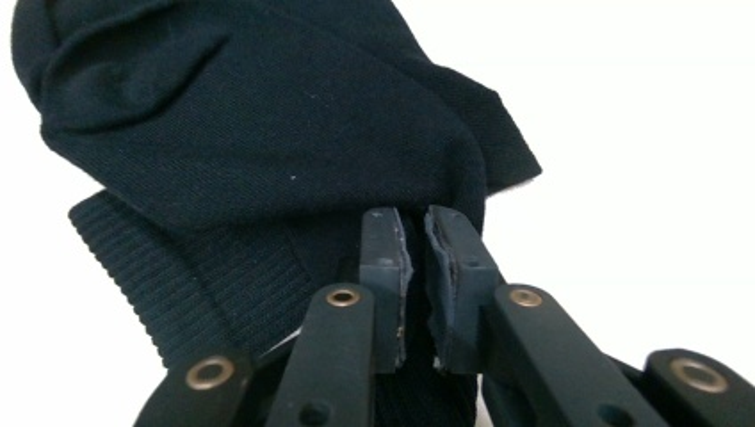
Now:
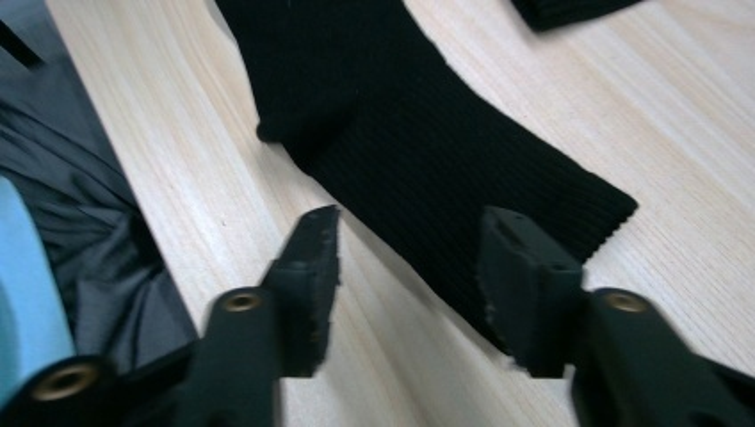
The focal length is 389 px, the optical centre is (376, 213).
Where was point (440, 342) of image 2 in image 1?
out of view
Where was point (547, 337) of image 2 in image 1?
on the gripper
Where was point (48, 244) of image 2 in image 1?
out of view
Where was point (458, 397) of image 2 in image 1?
out of view
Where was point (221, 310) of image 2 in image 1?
on the gripper
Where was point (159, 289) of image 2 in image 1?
out of view
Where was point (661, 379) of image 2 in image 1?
on the gripper
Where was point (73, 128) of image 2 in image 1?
out of view
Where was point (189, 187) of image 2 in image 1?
out of view
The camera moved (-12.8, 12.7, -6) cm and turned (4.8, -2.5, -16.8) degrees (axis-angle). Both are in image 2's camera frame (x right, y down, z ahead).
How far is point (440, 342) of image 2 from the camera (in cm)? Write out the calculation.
In image 1: out of view, so can't triangulate
Depth by eye ≈ 13.2 cm
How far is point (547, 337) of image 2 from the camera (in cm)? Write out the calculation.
In image 1: it moves with the camera, so can't triangulate
Depth by eye ≈ 7.1 cm
